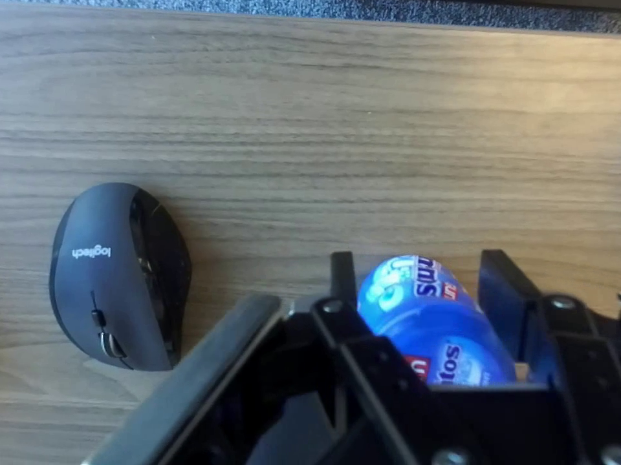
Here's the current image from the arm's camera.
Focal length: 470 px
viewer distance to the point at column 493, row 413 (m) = 0.087
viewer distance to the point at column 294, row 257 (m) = 0.267
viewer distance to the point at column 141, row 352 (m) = 0.261
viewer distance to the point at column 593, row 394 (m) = 0.080
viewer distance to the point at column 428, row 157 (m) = 0.250
